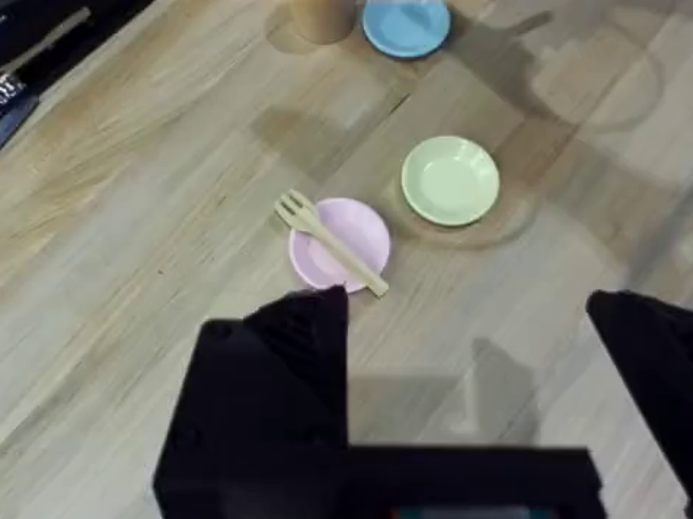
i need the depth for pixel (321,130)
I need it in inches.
18.0 inches.

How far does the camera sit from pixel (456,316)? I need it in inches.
16.1 inches.

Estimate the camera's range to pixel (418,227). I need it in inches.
17.0 inches.

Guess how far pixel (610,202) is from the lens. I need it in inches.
17.3 inches.

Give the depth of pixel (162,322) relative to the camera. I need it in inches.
16.0 inches.

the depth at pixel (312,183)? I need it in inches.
17.4 inches.

